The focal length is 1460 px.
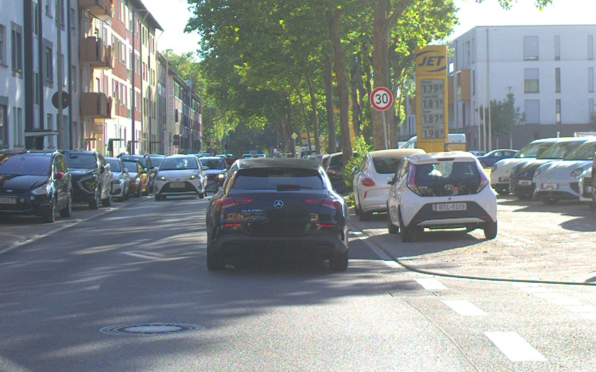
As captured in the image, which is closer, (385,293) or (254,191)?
(385,293)

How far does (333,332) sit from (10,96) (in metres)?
40.2

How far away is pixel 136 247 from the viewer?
934 inches

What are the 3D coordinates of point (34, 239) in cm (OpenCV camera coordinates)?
(-491, 99, 2725)

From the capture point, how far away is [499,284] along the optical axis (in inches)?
654

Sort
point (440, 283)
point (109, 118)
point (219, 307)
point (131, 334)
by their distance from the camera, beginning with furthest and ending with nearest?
point (109, 118)
point (440, 283)
point (219, 307)
point (131, 334)

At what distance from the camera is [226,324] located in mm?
12132

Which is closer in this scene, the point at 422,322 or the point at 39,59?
the point at 422,322

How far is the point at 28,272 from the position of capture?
62.6 ft

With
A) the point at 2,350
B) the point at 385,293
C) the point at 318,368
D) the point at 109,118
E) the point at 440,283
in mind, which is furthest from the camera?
the point at 109,118

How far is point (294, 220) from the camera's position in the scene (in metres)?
17.3

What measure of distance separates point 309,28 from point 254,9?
226 centimetres

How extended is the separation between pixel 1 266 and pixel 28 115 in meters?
34.4

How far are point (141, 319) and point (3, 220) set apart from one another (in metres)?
21.1

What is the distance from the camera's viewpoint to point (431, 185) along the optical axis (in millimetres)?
24267

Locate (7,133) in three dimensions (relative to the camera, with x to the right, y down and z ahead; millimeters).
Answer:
(-9903, -1784, 49786)

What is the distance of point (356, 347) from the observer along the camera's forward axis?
10.9 m

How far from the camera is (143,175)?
174 feet

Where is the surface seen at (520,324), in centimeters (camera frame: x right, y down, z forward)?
(187, 115, 1228)

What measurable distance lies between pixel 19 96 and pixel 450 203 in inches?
1214

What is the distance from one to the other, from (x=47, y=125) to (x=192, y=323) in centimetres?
4518

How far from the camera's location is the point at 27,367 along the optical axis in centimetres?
985
